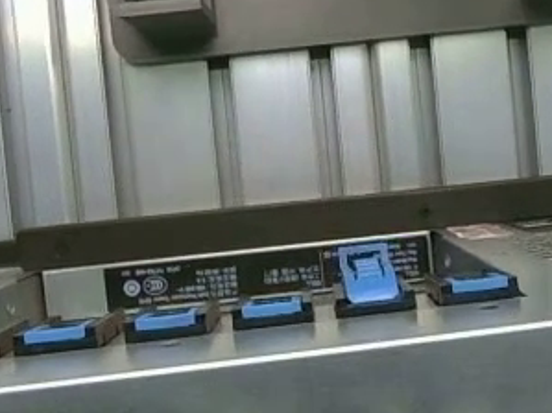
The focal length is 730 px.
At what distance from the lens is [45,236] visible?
0.280 meters

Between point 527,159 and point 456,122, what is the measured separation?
3.2cm

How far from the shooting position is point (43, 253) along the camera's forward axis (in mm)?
280

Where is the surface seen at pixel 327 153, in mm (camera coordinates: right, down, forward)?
(21, -21, 288)

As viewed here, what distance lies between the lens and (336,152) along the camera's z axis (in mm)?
288

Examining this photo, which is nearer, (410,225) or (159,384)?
(159,384)

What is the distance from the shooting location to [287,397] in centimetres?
12.2

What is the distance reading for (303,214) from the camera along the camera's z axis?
0.897 ft

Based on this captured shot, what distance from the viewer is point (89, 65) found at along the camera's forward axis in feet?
0.957

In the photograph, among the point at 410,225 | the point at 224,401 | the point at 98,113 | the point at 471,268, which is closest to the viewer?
the point at 224,401

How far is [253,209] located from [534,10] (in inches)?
5.37

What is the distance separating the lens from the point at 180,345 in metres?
0.138

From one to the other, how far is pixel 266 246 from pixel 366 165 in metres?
0.052

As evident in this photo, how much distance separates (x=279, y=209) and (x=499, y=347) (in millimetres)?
160

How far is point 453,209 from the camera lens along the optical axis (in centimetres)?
27.1

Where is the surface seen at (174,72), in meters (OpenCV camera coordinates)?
(-0.039, -0.053, 0.291)

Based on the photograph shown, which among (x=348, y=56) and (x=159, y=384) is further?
(x=348, y=56)

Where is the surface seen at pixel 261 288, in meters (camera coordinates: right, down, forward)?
(-0.005, 0.030, 0.274)

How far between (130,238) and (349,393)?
0.170 metres

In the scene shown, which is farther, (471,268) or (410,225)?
(410,225)

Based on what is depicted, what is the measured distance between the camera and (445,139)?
285 mm

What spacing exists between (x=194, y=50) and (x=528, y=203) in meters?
0.142

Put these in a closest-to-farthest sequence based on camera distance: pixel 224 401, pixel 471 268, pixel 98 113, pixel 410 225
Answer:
1. pixel 224 401
2. pixel 471 268
3. pixel 410 225
4. pixel 98 113
